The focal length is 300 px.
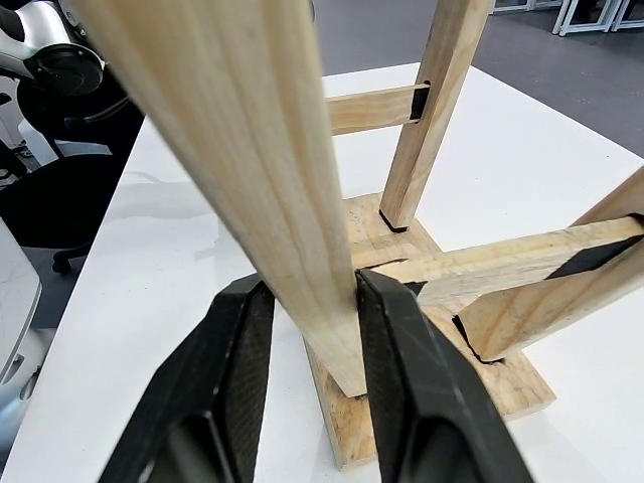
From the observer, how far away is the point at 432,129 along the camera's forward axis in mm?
230

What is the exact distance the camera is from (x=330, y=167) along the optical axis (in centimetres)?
6.2

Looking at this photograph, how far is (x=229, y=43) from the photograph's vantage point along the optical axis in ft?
0.141

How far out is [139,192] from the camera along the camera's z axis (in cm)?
42.3

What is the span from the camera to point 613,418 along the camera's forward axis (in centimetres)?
19.5

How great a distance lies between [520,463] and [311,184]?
5.9 centimetres

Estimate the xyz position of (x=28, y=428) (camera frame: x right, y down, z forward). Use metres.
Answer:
(-0.214, 0.124, 0.222)

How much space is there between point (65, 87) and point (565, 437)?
0.491 metres

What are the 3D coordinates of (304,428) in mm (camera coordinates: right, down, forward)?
(-9, 112, 206)

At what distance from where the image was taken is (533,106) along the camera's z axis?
50.6 centimetres

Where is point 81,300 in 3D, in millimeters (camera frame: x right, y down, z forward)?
(-233, 38, 301)

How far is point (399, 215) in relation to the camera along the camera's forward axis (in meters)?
0.289

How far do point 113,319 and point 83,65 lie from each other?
0.236 metres

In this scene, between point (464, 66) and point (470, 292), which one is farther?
point (464, 66)

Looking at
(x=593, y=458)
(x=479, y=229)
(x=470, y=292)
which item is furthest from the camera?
(x=479, y=229)

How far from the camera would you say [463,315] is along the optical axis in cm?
21.6

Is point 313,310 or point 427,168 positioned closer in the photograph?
point 313,310

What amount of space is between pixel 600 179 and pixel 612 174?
0.021 metres

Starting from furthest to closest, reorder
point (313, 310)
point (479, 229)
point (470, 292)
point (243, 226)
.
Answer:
point (479, 229) > point (470, 292) > point (313, 310) > point (243, 226)

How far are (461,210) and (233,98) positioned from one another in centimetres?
34.6

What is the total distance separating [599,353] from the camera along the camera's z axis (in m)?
0.224

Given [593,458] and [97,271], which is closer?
[593,458]

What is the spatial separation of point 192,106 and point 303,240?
0.035m
